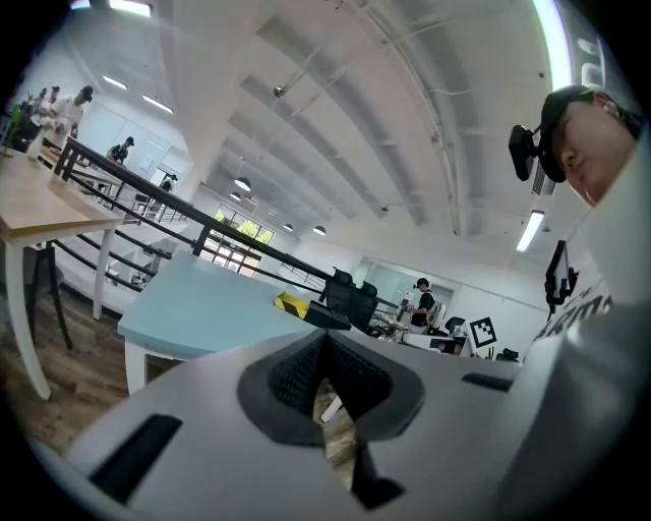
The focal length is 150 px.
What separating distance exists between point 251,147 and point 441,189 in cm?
526.0

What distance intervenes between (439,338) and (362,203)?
523.1 centimetres

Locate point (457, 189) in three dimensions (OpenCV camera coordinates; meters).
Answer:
(2.567, -1.337, 2.305)

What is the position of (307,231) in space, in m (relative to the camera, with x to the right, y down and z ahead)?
(-0.803, -1.212, 6.854)

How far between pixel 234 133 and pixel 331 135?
289.2 cm

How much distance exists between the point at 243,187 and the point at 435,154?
4.62 m

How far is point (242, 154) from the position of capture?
4.10 metres

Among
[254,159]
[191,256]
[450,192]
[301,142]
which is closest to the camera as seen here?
[191,256]

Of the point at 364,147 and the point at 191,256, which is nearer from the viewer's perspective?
the point at 191,256

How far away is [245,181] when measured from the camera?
3693 millimetres

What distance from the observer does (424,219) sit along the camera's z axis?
4.10m

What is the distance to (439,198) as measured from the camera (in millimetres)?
3109

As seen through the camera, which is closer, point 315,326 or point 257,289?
point 315,326

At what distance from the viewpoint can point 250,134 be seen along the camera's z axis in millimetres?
3330

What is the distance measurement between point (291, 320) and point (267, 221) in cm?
653.5

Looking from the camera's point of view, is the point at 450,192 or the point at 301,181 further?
the point at 301,181

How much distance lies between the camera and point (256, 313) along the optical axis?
59.3 centimetres

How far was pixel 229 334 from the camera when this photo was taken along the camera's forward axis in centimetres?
37.7

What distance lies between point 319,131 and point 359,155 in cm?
107.8

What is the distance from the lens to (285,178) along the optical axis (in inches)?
196.29

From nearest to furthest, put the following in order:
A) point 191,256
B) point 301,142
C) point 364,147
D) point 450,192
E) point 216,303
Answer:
1. point 216,303
2. point 191,256
3. point 450,192
4. point 364,147
5. point 301,142

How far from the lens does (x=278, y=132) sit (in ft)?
10.55

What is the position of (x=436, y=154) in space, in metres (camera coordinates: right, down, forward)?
(1.850, -1.732, 1.929)
